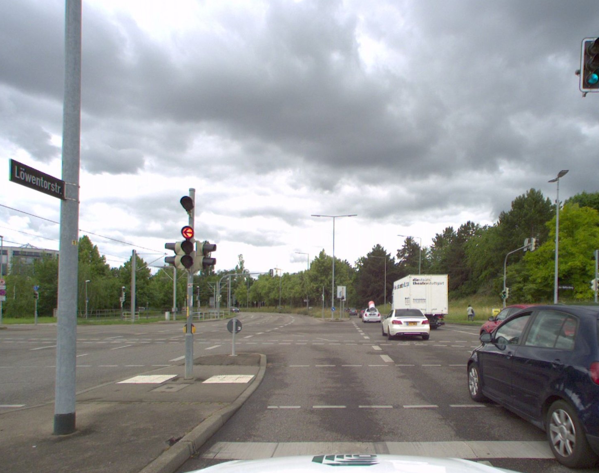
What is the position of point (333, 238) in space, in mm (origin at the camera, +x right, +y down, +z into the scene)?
(3900, 326, 43392)

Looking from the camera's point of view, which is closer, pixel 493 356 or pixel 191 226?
pixel 493 356

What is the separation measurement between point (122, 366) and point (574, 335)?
10.2m

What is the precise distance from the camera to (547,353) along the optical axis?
148 inches

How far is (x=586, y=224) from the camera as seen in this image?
4455cm

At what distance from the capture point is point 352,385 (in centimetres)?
722

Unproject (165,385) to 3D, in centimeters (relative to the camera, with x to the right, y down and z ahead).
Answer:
(-253, 281, 750)

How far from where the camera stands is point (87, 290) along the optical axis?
179 feet

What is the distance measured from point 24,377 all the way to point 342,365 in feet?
23.6

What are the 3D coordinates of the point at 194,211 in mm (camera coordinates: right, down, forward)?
(-2118, -461, 8680)

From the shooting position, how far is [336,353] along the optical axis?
11.9m

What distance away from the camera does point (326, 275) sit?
2478 inches

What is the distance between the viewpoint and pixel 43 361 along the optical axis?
12.0 metres

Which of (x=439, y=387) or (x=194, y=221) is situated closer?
(x=439, y=387)

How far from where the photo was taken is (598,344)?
306cm

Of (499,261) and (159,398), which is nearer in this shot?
(159,398)

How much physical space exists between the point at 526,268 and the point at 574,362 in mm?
50727

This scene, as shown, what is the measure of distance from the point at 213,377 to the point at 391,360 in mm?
4824

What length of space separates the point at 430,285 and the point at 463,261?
4934 cm

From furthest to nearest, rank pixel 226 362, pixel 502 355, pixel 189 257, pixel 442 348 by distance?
pixel 442 348 > pixel 226 362 > pixel 189 257 > pixel 502 355

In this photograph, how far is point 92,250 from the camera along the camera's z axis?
2645 inches

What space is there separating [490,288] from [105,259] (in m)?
61.9

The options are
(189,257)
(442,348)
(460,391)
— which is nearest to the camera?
(460,391)
